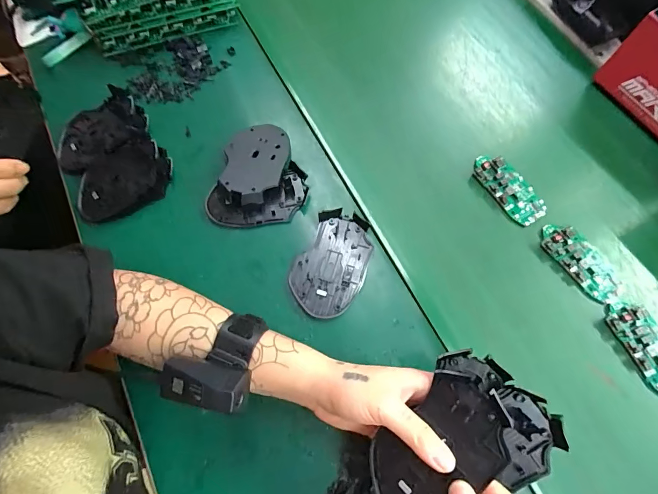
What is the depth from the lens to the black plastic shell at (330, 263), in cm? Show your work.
Edge pixels: (358, 215), (306, 313)
True size across the line of sight ≈ 12.0 cm
Size in the image = √((358 - 306)² + (313 - 215)²) = 111 px
Focal length ≈ 360 px
Distance = focal length × true size / size in the image = 360 × 12.0 / 111 = 38.9 cm
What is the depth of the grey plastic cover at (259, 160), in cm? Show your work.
Edge pixels: (225, 155), (290, 155)
True size across the line of sight ≈ 7.8 cm
Size in the image = 290 - 225 = 65 px
Distance = focal length × true size / size in the image = 360 × 7.8 / 65 = 43.2 cm
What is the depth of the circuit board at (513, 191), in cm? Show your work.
Edge pixels: (479, 156), (536, 221)
True size across the line of sight ≈ 10.3 cm
Size in the image = √((536 - 479)² + (221 - 156)²) = 86 px
Distance = focal length × true size / size in the image = 360 × 10.3 / 86 = 43.1 cm
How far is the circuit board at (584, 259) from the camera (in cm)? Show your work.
Edge pixels: (545, 224), (616, 298)
True size across the line of sight ≈ 11.2 cm
Size in the image = √((616 - 545)² + (298 - 224)²) = 103 px
Distance = focal length × true size / size in the image = 360 × 11.2 / 103 = 39.1 cm
